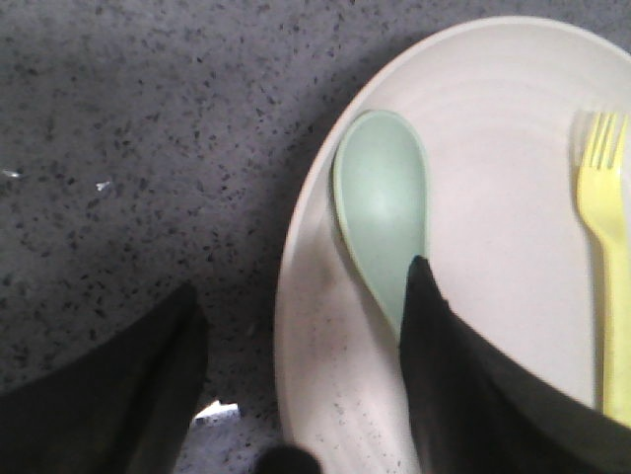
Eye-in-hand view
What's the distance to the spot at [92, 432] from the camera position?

About 6.9 centimetres.

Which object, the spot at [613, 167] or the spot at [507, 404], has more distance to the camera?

The spot at [613, 167].

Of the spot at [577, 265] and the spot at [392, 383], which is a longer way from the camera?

The spot at [577, 265].

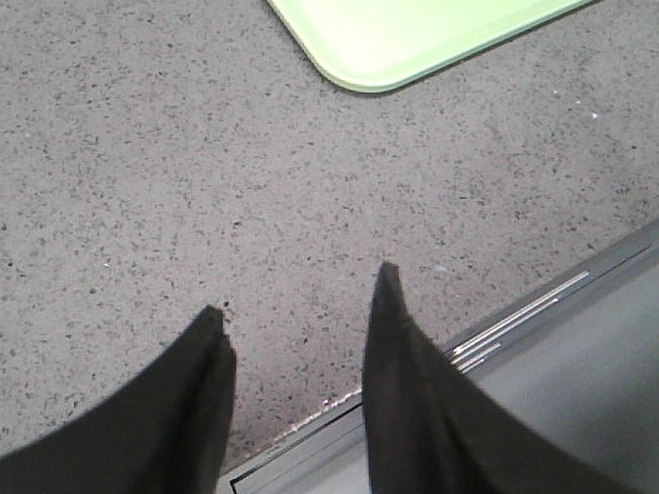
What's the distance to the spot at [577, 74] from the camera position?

About 36.2 centimetres.

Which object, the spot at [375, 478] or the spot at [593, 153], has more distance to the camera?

The spot at [593, 153].

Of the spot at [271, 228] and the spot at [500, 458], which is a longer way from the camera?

The spot at [271, 228].

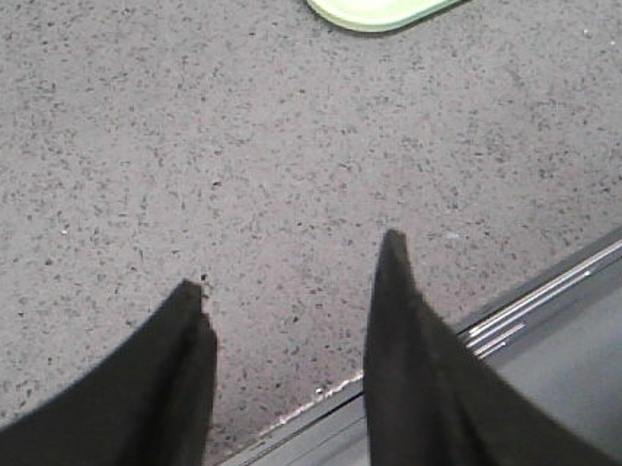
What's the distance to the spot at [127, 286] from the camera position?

About 28.0 centimetres.

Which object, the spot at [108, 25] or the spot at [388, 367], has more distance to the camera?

The spot at [108, 25].

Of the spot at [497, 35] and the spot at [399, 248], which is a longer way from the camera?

The spot at [497, 35].

